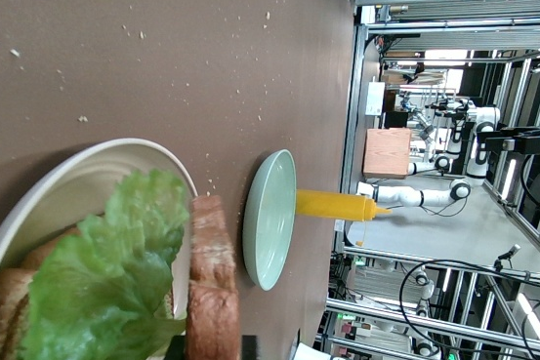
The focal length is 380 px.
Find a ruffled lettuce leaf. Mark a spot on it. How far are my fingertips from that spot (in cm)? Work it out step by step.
Where the fingertips would meet: pixel (215, 356), depth: about 16.4 cm
Ruffled lettuce leaf: pixel (98, 321), depth: about 15.6 cm
Ahead = object depth - fingertip depth = 15.6 - 16.4 = -0.8 cm
Right of the fingertips: about -4.8 cm
Down from the fingertips: about -1.8 cm
Straight-line distance = sqrt(ahead^2 + right^2 + down^2) = sqrt((-0.8)^2 + (-4.8)^2 + (-1.8)^2) = 5.2 cm
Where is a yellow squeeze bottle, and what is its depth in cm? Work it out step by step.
Location: (312, 202)
Opposite edges: (342, 218), (344, 194)
Size in the image = sqrt((344 - 342)^2 + (218 - 194)^2) = 24 px
Physical size: about 4.4 cm
Depth = focal length * physical size / size in the image = 380 * 4.4 / 24 = 69.7 cm
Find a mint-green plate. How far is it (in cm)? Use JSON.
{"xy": [270, 209], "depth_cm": 56.4}
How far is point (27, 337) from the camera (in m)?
0.143
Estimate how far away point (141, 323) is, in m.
0.167
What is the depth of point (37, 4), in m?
0.175
